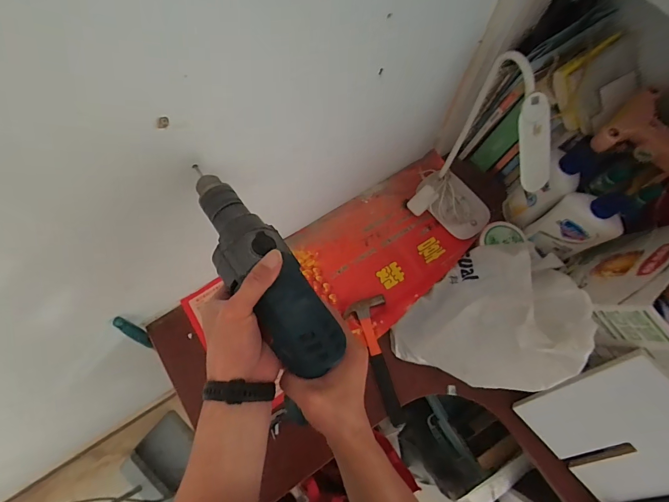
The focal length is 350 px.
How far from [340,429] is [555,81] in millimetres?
631

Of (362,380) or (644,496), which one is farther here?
(644,496)

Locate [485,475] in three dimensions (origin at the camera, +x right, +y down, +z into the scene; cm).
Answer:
(43.6, 64.9, 100.6)

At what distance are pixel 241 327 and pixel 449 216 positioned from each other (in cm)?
57.6

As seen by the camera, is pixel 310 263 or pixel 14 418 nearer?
pixel 310 263

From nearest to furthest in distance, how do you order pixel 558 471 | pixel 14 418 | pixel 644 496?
pixel 644 496 → pixel 558 471 → pixel 14 418

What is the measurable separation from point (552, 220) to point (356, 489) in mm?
557

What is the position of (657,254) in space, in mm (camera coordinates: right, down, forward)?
(482, 5, 520)

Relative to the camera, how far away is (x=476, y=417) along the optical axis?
94.8 centimetres

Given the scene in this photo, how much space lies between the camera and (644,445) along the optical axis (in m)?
0.523

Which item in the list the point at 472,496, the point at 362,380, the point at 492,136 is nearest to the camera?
the point at 362,380

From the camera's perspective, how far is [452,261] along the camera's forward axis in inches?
28.10

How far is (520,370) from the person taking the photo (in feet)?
1.660

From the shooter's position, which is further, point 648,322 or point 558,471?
point 558,471

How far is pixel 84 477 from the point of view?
1.282 metres

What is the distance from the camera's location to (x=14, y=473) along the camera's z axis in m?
1.218

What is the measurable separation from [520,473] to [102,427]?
1416 millimetres

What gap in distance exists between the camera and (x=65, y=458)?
4.172 feet

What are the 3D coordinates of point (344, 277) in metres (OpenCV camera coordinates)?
(0.020, 0.055, 0.726)

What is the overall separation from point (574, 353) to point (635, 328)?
0.359 feet

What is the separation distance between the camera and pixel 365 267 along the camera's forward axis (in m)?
0.734

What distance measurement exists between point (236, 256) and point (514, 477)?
1.031 metres

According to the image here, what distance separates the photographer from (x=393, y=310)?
692 mm
